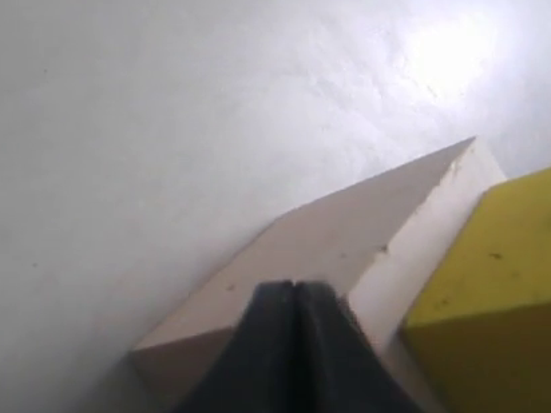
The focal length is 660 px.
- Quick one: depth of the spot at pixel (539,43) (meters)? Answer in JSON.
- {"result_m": 0.438}
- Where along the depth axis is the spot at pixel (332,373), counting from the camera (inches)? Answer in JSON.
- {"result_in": 3.4}
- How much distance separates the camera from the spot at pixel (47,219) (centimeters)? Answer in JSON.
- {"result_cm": 17.7}
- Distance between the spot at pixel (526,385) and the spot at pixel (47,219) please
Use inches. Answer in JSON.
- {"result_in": 4.9}
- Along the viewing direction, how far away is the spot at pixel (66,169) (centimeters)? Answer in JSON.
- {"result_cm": 18.5}
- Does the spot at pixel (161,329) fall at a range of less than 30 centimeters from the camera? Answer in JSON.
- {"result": true}
